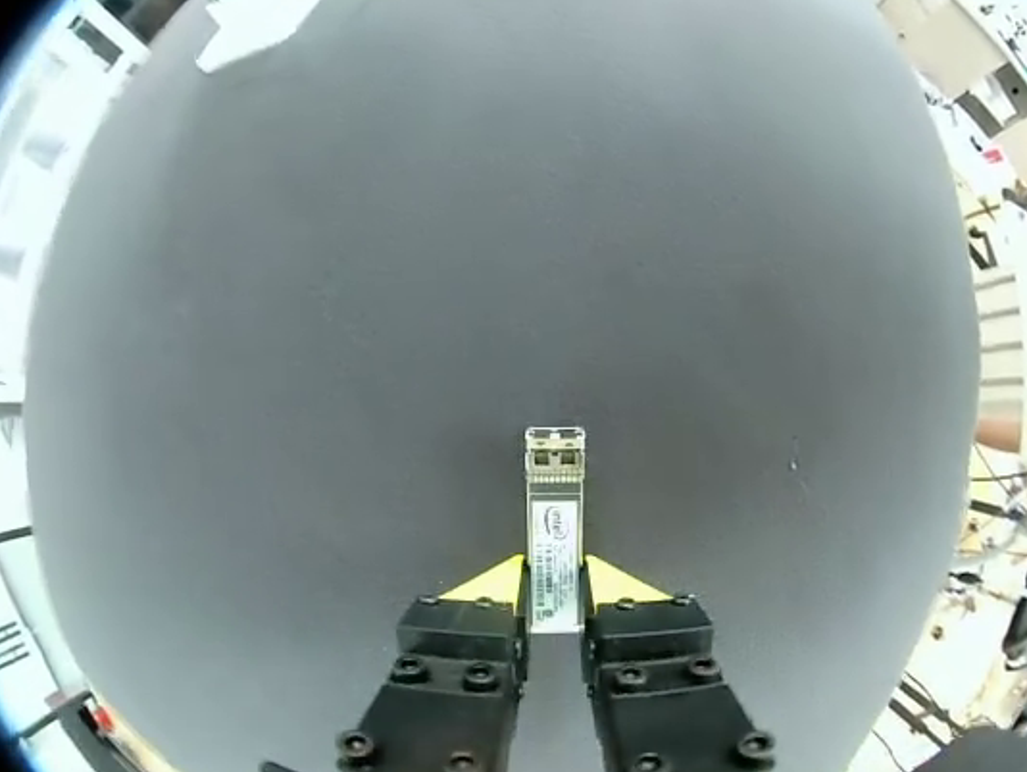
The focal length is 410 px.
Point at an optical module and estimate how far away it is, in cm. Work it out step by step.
Location: (554, 495)
Endpoints: (527, 530), (581, 530)
Span in pixels = 581 - 527 = 54 px
Physical span: about 1.4 cm
Distance from the camera = focal length * physical span / span in pixels = 410 * 1.4 / 54 = 10.6 cm
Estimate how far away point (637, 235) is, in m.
0.11
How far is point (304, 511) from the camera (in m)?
0.11
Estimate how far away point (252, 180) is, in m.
0.11
